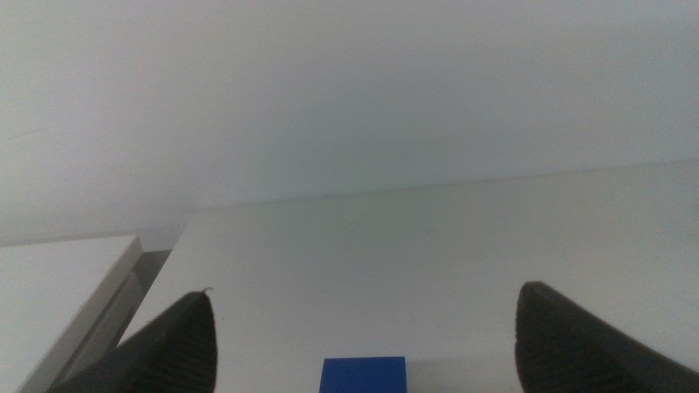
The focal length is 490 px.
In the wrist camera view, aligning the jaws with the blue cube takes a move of 0.1 cm left and 13.0 cm down.
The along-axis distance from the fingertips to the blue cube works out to 13.4 cm.
